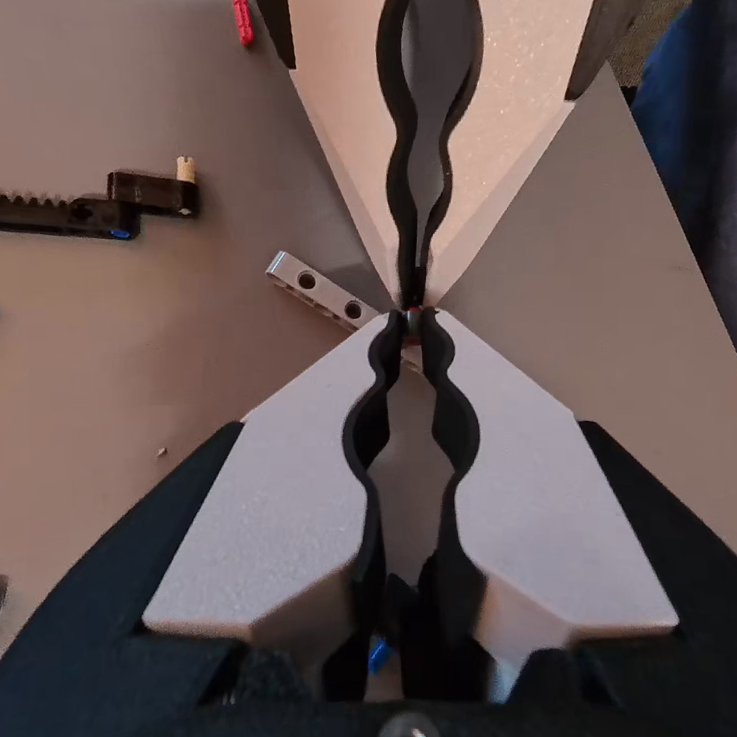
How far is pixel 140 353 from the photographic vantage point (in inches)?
6.05

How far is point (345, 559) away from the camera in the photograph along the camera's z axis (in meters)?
0.071

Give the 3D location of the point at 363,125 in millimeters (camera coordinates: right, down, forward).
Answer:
(0, -53, 119)

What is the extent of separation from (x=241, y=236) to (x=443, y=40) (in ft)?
0.348

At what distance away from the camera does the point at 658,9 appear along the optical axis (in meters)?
0.976

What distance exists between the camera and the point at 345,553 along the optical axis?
0.072m

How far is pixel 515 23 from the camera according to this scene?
0.330 feet

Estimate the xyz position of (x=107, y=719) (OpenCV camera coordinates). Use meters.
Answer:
(-0.026, 0.036, 0.057)

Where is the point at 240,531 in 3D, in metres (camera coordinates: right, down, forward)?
(-0.017, 0.023, 0.076)

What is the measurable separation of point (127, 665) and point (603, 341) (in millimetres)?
177

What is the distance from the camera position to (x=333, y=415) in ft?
0.320

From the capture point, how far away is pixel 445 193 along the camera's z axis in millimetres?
130

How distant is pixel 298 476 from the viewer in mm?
85

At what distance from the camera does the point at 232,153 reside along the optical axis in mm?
169
